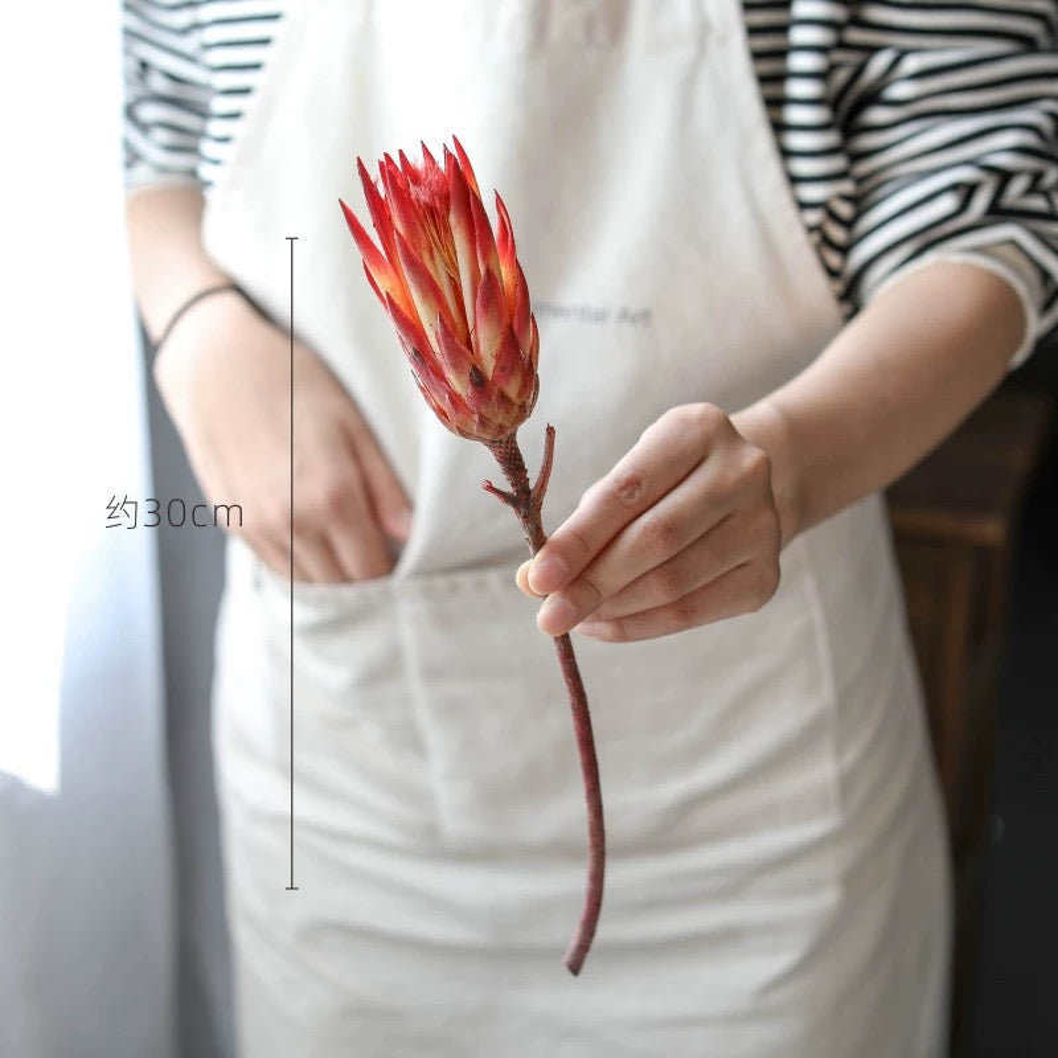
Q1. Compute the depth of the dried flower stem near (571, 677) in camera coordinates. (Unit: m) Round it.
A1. Roughly 0.75 m.

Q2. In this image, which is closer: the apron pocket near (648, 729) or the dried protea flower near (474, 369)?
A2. It's the dried protea flower.

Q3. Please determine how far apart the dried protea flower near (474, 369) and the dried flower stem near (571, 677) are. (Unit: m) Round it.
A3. roughly 0.14 m

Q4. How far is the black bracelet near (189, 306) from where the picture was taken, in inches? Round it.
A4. Around 39 in.

